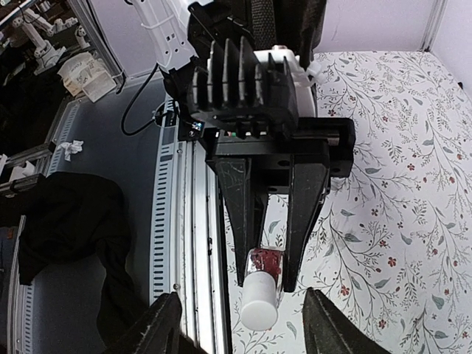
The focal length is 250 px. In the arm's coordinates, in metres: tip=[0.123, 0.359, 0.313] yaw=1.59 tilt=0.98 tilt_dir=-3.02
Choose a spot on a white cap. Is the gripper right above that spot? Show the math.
White cap: pixel (259, 315)
Going straight down, the gripper lands at: (243, 304)
Gap right in the image ≈ 0.007 m
Gap up in the image ≈ -0.005 m
Image right, in the arm's axes = (cos(yaw), sin(yaw)) = (cos(1.59), sin(1.59)) = (-0.019, 1.000)
Image up, in the arm's axes = (-sin(yaw), cos(yaw)) = (-1.000, -0.019)
Move = gap right · image right + gap up · image up = 0.007 · (-0.019, 1.000) + (-0.005) · (-1.000, -0.019) = (0.005, 0.007) m
Target = tip + move = (0.123, 0.359) + (0.005, 0.007) = (0.128, 0.366) m
Length of the move = √(0.005² + 0.007²) = 0.009 m
Lined up (within 0.02 m)? 0.009 < 0.02, so yes
